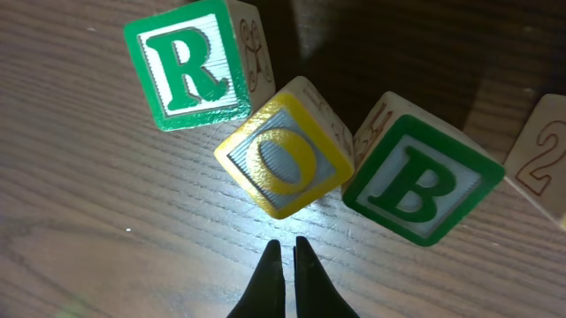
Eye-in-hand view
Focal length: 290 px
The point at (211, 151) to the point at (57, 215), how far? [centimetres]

Approx. 10.1 centimetres

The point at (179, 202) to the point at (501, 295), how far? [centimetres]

Approx. 14.2 centimetres

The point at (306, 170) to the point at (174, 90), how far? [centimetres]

Approx. 4.2 centimetres

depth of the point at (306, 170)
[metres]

Approx. 0.078 metres

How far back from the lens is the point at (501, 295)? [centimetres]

Approx. 11.6 centimetres

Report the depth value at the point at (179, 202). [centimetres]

Approx. 13.1 centimetres

